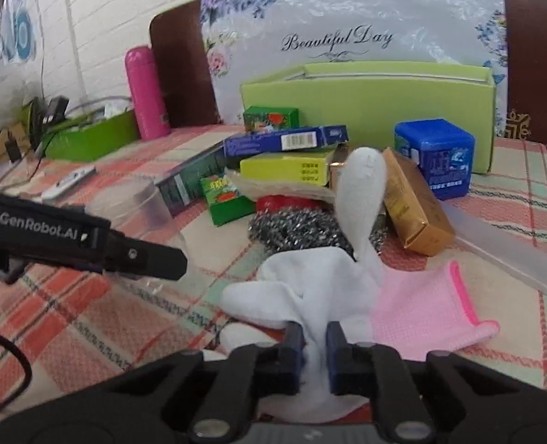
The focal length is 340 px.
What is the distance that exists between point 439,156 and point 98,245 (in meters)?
0.237

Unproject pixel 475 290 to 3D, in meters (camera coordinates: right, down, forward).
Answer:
(0.119, 0.039, 0.176)

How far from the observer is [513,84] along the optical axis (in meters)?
0.339

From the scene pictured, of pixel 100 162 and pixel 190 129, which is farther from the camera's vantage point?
pixel 190 129

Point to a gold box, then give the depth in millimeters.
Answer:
(412, 201), 206 millimeters

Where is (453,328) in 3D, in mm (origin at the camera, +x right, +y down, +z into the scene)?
(81, 48, 136)

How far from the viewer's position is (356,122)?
33.2 centimetres

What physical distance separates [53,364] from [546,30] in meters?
0.594

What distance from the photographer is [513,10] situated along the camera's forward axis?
290mm

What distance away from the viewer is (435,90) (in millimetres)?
269

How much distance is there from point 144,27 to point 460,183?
714mm

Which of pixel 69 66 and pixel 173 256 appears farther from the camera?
pixel 69 66

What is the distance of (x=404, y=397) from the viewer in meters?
0.063

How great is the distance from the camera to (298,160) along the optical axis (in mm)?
252

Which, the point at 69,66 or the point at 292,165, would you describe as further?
the point at 69,66

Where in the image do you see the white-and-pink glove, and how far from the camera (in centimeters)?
[329,280], 13.8 centimeters

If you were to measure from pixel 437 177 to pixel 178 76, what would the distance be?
56.7cm

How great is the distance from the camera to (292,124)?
0.360 meters

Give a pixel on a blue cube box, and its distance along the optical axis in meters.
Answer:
(435,155), 0.240 meters

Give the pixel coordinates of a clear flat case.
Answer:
[509, 257]

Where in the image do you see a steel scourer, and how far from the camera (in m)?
(301, 229), 0.201 m

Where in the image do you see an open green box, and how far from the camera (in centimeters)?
(380, 100), 30.4 centimeters

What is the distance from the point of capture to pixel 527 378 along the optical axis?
11.8 cm
